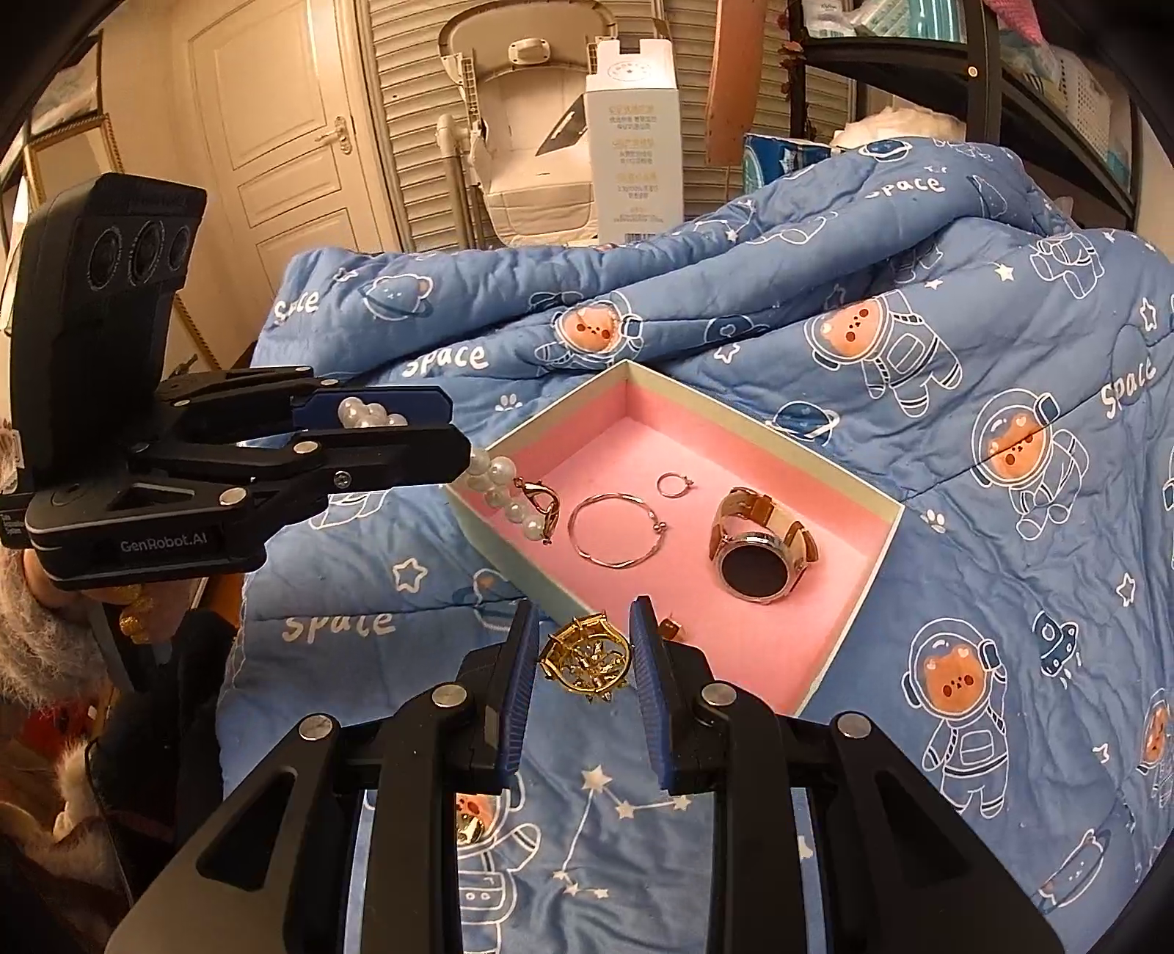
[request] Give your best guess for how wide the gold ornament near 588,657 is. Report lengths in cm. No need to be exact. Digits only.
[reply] 2
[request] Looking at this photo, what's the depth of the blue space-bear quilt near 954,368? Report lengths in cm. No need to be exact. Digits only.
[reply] 21
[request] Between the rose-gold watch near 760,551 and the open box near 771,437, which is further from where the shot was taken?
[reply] open box
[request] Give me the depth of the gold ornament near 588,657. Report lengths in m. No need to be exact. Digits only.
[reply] 0.12
